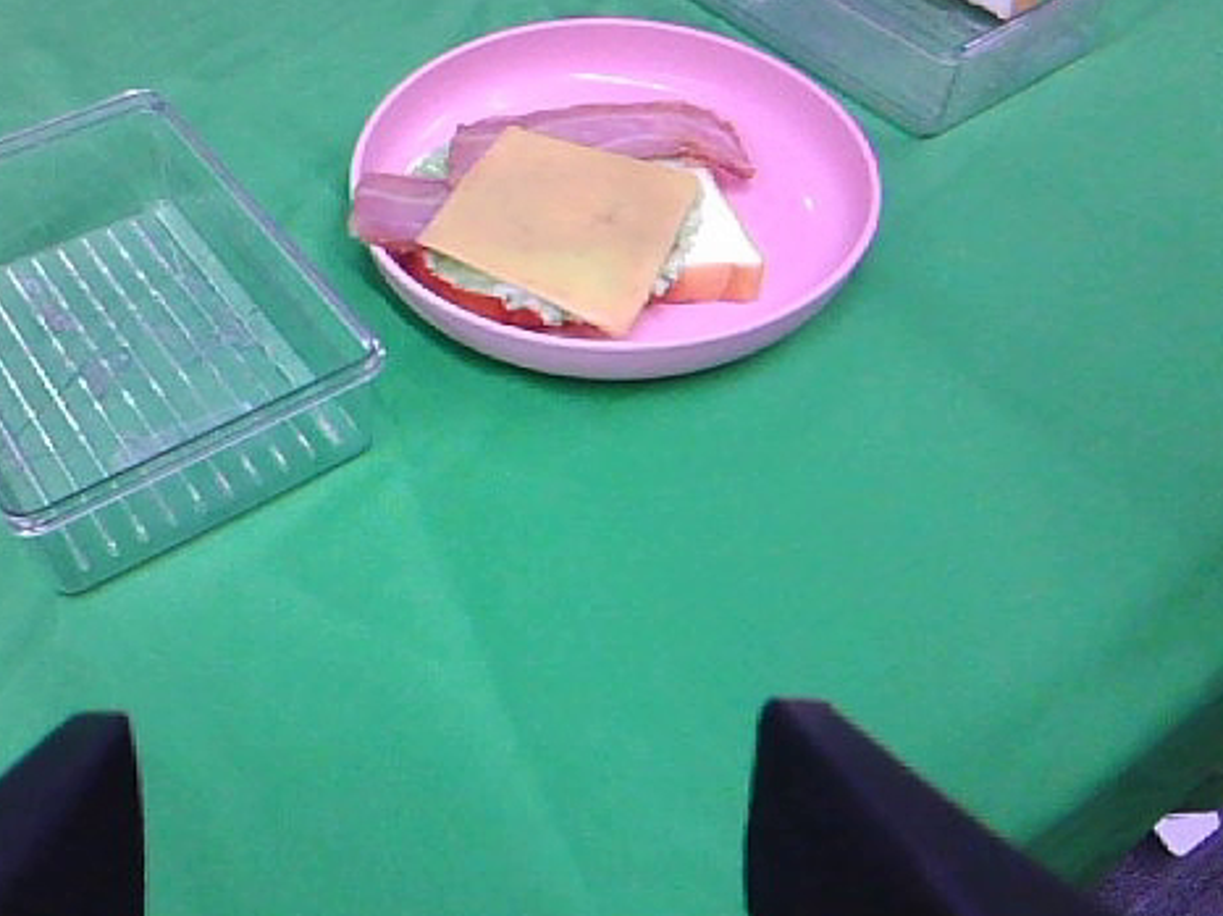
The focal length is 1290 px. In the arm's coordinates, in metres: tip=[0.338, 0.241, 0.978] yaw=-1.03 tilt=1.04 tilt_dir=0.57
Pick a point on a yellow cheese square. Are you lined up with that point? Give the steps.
Yellow cheese square: at (576, 224)
Spot straight below the gripper: below the picture
Error right in the picture ≈ 0.049 m
Error up in the picture ≈ 0.330 m
Picture right, in the arm's axes = (cos(yaw), sin(yaw)) = (cos(-1.03), sin(-1.03)) = (0.515, -0.857)
Picture up, in the arm's axes = (-sin(yaw), cos(yaw)) = (0.857, 0.515)
Move = error right × picture right + error up × picture up = 0.049 × (0.515, -0.857) + 0.330 × (0.857, 0.515) = (0.308, 0.128) m
Target = tip + move = (0.338, 0.241) + (0.308, 0.128) = (0.646, 0.369) m
Distance to move = √(0.308² + 0.128²) = 0.334 m
Lined up (within 0.02 m)? 0.334 ≥ 0.02, so no
